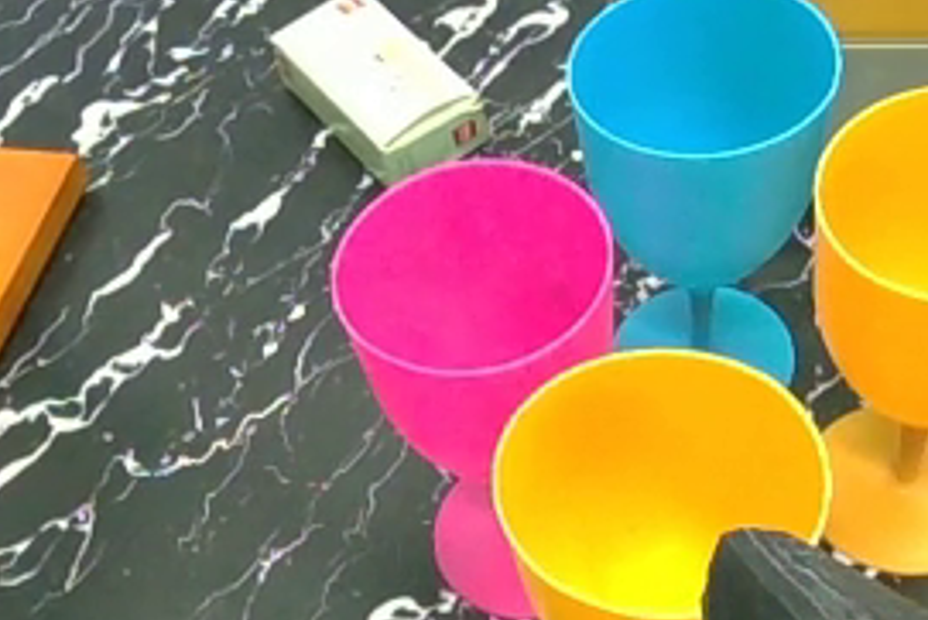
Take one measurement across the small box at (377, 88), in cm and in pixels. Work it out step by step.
Actual size ≈ 5.9 cm
Edges: (335, 132), (422, 44)
Size in pixels = √((422 − 335)² + (132 − 44)²) = 124 px
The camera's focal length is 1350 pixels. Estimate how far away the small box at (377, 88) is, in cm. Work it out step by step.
Depth = focal length × actual size ÷ size in pixels = 1350 × 5.9 ÷ 124 = 64.2 cm
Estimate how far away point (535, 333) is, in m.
0.456
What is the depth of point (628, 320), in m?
0.575
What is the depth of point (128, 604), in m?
0.548
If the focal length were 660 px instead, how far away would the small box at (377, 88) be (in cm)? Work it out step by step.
Depth = focal length × actual size ÷ size in pixels = 660 × 5.9 ÷ 124 = 31.4 cm
